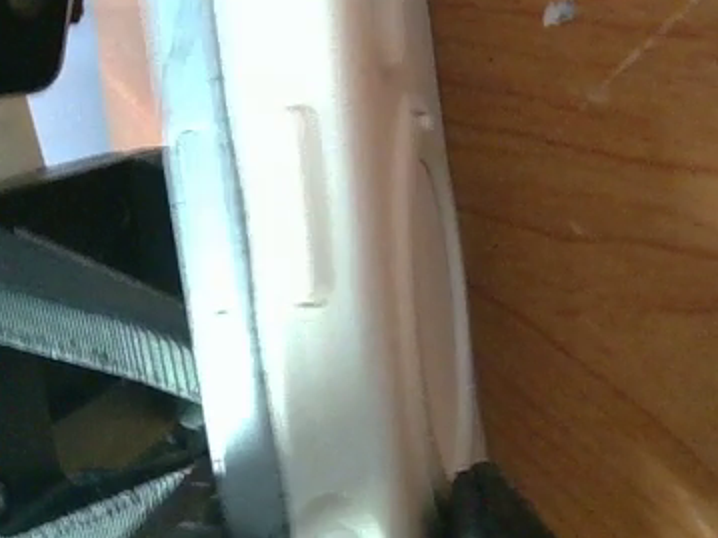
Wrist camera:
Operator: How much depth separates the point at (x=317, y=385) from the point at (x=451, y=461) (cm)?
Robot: 2.7 cm
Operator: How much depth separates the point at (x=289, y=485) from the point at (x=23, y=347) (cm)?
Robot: 4.8 cm
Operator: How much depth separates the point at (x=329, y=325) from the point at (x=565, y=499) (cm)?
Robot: 6.0 cm
